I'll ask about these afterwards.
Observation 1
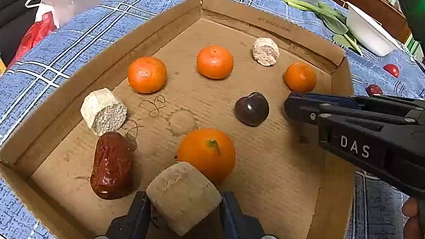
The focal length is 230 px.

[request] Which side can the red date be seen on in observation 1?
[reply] Left
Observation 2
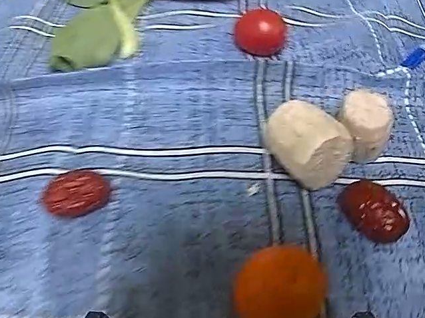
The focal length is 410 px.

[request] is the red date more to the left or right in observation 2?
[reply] Right
